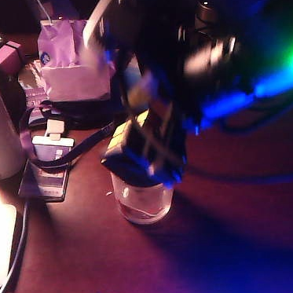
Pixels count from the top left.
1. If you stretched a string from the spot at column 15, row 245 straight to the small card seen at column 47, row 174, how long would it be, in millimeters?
Straight line: 108 millimeters.
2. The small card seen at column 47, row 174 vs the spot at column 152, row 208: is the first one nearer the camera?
no
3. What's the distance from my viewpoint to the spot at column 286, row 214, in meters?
Its depth is about 0.471 meters.
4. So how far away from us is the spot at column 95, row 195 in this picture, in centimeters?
Somewhere near 48.7 centimeters.
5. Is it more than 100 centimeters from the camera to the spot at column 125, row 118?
no
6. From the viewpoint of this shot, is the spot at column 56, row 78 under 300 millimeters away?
no
